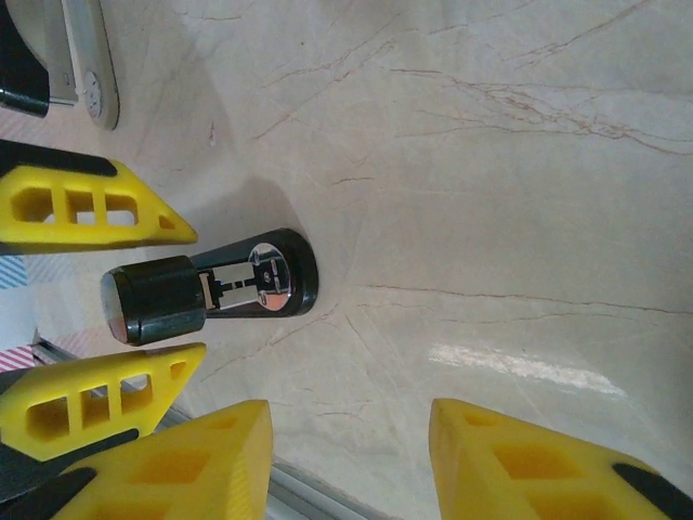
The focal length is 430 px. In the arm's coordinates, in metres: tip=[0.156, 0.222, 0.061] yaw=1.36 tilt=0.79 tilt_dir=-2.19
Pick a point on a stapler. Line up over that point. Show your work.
Stapler: pixel (37, 73)
Going straight down, the gripper lands at: (463, 353)
Offset right in the image ≈ -0.244 m
Offset up in the image ≈ 0.120 m
Image right, in the arm's axes = (cos(yaw), sin(yaw)) = (cos(1.36), sin(1.36)) = (0.209, 0.978)
Image up, in the arm's axes = (-sin(yaw), cos(yaw)) = (-0.978, 0.209)
Move = offset right · image right + offset up · image up = -0.244 · (0.209, 0.978) + 0.120 · (-0.978, 0.209) = (-0.168, -0.214) m
Target = tip + move = (0.156, 0.222) + (-0.168, -0.214) = (-0.012, 0.008) m
Length of the move = √((-0.168)² + (-0.214)²) = 0.272 m
Already lined up (within 0.02 m)? 0.272 ≥ 0.02, so no
